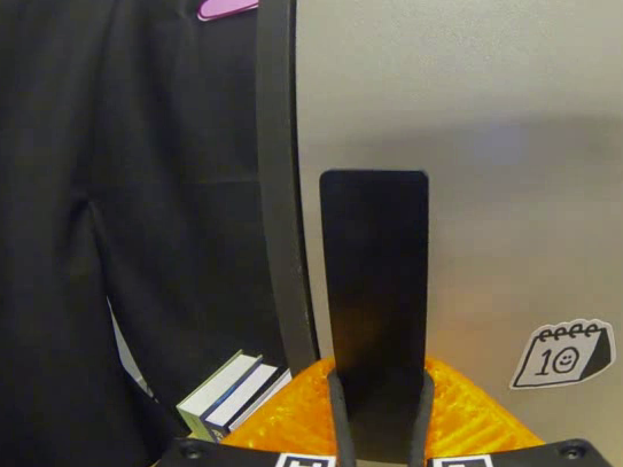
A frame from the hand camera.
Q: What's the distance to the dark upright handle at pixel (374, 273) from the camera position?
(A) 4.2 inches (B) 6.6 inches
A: (A) 4.2 inches
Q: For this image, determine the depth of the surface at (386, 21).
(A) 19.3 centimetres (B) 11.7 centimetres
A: (B) 11.7 centimetres
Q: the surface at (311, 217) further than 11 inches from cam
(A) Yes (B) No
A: (B) No
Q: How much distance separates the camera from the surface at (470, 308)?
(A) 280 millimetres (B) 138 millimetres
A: (B) 138 millimetres
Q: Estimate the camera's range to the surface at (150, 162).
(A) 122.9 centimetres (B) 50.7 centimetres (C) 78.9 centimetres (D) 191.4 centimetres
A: (C) 78.9 centimetres
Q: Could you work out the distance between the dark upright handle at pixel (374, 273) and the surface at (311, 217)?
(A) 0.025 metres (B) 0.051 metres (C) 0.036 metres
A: (B) 0.051 metres
